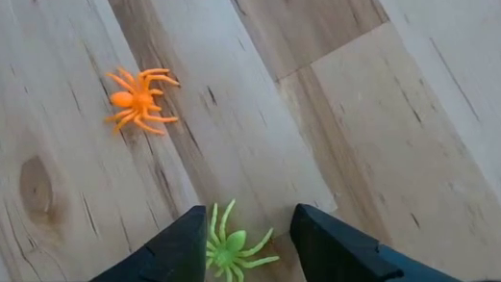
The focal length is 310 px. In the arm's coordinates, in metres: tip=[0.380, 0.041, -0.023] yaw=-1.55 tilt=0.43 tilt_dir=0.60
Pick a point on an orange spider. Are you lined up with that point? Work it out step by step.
Orange spider: at (139, 100)
Spot straight below the gripper: (257, 217)
Gap right in the image ~ -0.034 m
Gap up in the image ~ 0.039 m
Image right, in the arm's axes = (cos(yaw), sin(yaw)) = (cos(-1.55), sin(-1.55)) = (0.021, -1.000)
Image up, in the arm's axes = (-sin(yaw), cos(yaw)) = (1.000, 0.021)
Move = gap right * image right + gap up * image up = -0.034 * (0.021, -1.000) + 0.039 * (1.000, 0.021) = (0.038, 0.035) m
Target = tip + move = (0.380, 0.041) + (0.038, 0.035) = (0.418, 0.076) m
Length of the move = sqrt(0.038**2 + 0.035**2) = 0.052 m
Lined up (within 0.02 m)? 0.052 >= 0.02, so no
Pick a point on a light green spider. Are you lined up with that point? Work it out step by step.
Light green spider: at (233, 251)
Spot straight below the gripper: (257, 217)
Gap right in the image ~ -0.005 m
Gap up in the image ~ -0.007 m
Image right, in the arm's axes = (cos(yaw), sin(yaw)) = (cos(-1.55), sin(-1.55)) = (0.021, -1.000)
Image up, in the arm's axes = (-sin(yaw), cos(yaw)) = (1.000, 0.021)
Move = gap right * image right + gap up * image up = -0.005 * (0.021, -1.000) + (-0.007) * (1.000, 0.021) = (-0.007, 0.005) m
Target = tip + move = (0.380, 0.041) + (-0.007, 0.005) = (0.373, 0.046) m
Length of the move = sqrt((-0.007)**2 + 0.005**2) = 0.009 m
Lined up (within 0.02 m)? 0.009 < 0.02, so yes
